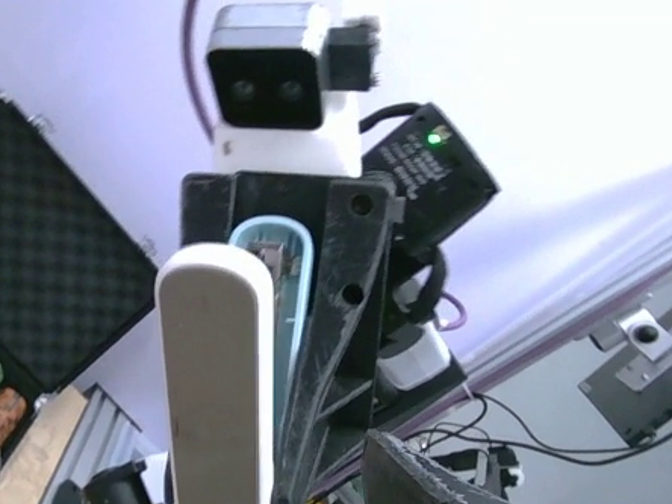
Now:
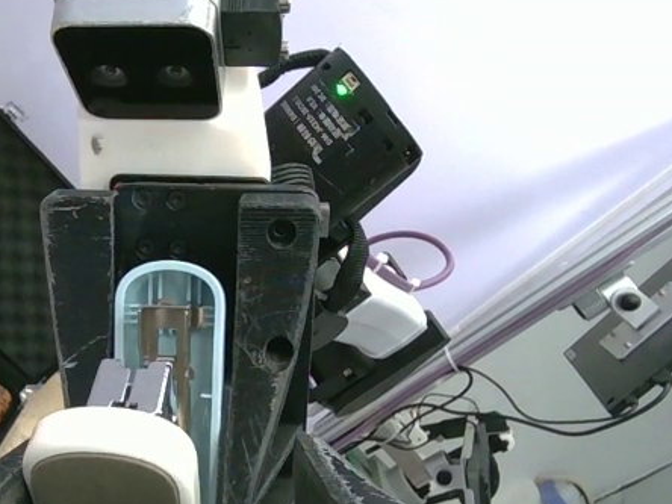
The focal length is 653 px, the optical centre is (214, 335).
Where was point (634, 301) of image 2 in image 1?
[652, 334]
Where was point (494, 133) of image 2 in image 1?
[514, 163]
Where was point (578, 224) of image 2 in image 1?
[596, 256]
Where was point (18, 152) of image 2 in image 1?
[46, 163]
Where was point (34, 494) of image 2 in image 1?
on the gripper
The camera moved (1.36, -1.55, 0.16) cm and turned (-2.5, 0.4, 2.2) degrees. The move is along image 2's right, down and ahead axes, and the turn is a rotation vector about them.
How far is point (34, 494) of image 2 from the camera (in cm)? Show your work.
Match in image 1: it moves with the camera, so can't triangulate
Depth by eye ≈ 11.2 cm
